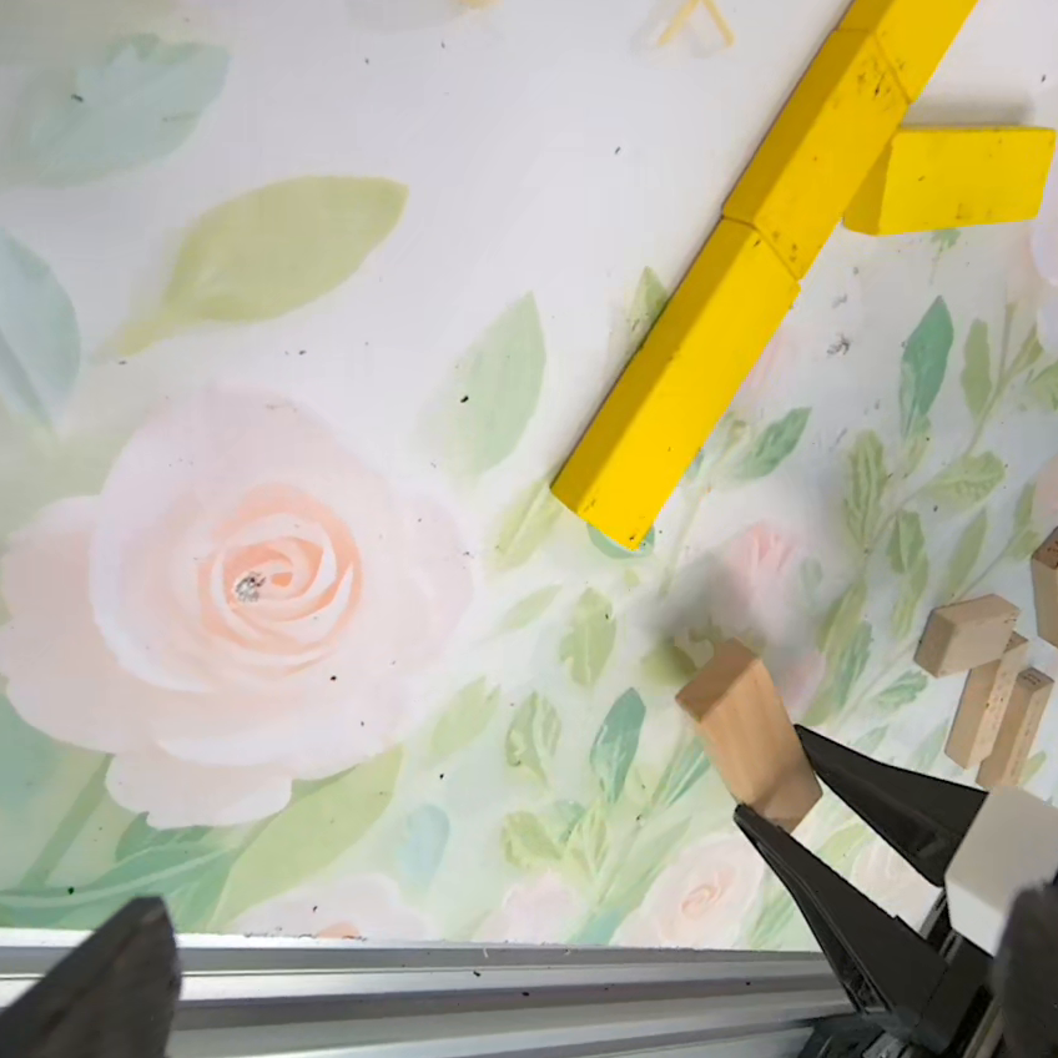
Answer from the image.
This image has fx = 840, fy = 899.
From the image, the width of the slanted yellow block near 844,109 is estimated at 30mm.
The pale wood block near 736,706 is at a depth of 289mm.
The estimated length of the slanted yellow block near 844,109 is 58mm.
Along the camera's viewing axis, the slanted yellow block near 844,109 is 234mm out.
